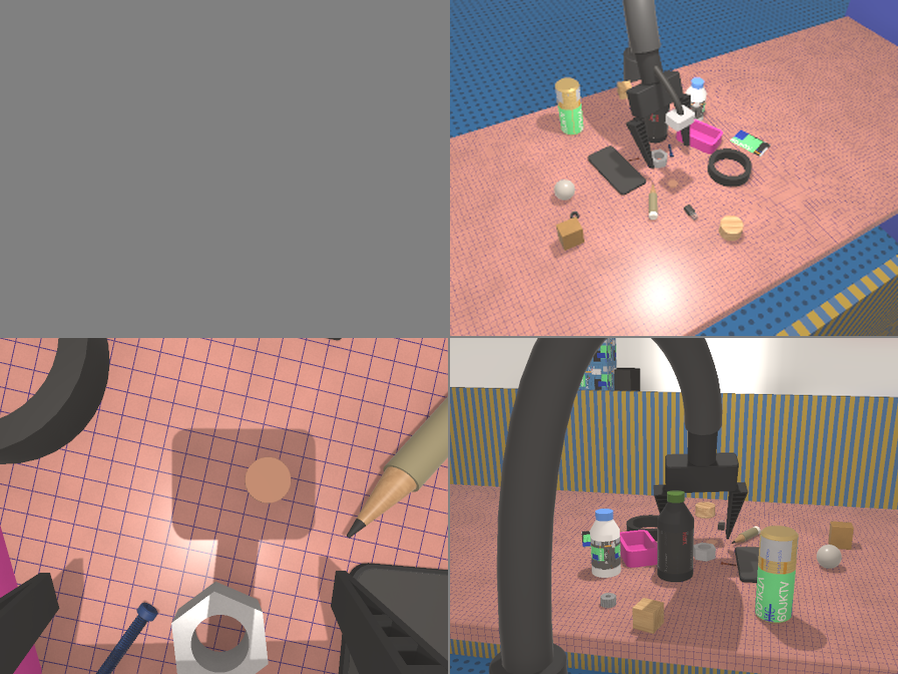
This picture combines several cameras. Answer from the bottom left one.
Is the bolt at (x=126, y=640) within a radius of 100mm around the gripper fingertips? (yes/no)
yes
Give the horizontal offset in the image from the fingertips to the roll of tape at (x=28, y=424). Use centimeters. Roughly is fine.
left by 7cm
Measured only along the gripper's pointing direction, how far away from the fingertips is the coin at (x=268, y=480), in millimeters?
44mm
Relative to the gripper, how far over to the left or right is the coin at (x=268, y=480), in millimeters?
right by 32mm
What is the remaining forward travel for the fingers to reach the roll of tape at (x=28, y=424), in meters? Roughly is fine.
0.03m
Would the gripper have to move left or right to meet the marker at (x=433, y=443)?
right
